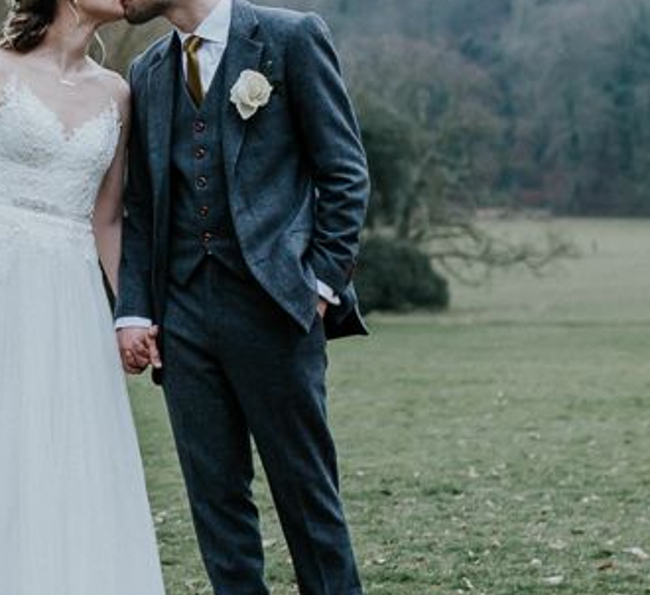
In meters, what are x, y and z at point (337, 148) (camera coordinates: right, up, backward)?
(0.04, 0.43, -4.69)

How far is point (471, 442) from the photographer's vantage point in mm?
12672

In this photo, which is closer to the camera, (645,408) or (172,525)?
(172,525)

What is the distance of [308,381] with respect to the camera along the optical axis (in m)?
4.73

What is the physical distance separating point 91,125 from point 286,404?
1.04m

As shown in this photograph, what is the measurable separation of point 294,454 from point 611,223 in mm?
57031

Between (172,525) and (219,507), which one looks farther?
(172,525)

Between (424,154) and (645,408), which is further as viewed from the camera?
(424,154)

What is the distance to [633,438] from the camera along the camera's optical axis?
1292cm

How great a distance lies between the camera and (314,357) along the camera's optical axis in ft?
15.5

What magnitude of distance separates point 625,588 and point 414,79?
38256 millimetres

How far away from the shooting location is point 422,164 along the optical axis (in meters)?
40.9

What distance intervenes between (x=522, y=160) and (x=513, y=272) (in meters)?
13.9

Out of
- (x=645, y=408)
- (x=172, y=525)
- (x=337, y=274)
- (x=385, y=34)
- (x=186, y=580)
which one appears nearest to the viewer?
(x=337, y=274)

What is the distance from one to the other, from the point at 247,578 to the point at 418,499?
488 centimetres

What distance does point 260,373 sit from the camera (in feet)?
15.4

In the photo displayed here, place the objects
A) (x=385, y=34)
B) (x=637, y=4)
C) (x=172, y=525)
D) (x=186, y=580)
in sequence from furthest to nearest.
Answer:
(x=637, y=4), (x=385, y=34), (x=172, y=525), (x=186, y=580)

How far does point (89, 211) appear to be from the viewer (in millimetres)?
4960

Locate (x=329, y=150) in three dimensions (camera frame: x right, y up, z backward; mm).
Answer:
(14, 428, -4684)

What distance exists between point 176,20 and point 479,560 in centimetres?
378

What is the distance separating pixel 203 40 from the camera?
186 inches

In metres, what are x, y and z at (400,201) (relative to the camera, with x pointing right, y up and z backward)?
(1.92, 2.42, -40.79)

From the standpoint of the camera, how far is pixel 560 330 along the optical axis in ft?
105
